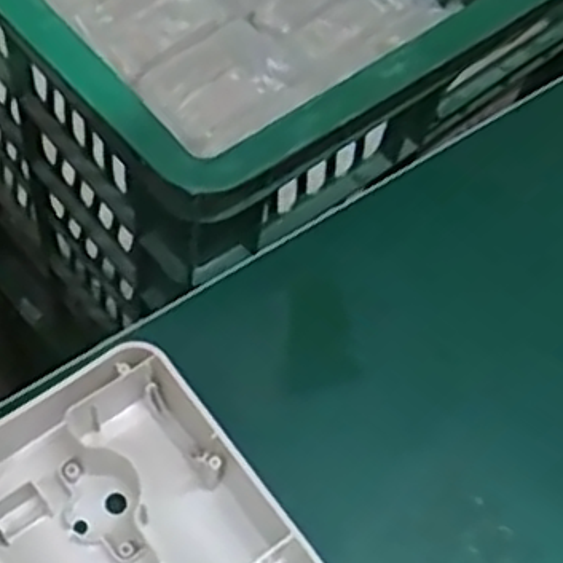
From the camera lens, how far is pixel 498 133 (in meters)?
0.584

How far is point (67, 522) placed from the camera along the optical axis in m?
0.391

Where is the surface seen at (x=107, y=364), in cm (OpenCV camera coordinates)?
(-7.1, 3.4, 39.5)

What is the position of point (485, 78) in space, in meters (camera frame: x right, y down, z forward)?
(0.107, -0.108, 0.540)

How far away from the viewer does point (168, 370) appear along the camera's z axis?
0.393 m

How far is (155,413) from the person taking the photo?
0.415 meters

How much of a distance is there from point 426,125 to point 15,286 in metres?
0.398

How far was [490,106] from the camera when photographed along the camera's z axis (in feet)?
1.849

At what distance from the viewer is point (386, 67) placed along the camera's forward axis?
0.443 m

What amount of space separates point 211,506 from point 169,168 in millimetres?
139

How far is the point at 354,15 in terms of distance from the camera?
2.781 feet

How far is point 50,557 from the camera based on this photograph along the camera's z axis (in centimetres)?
38.4

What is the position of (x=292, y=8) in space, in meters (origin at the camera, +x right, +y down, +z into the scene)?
(0.008, -0.238, 0.865)

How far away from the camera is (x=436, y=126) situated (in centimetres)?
53.4
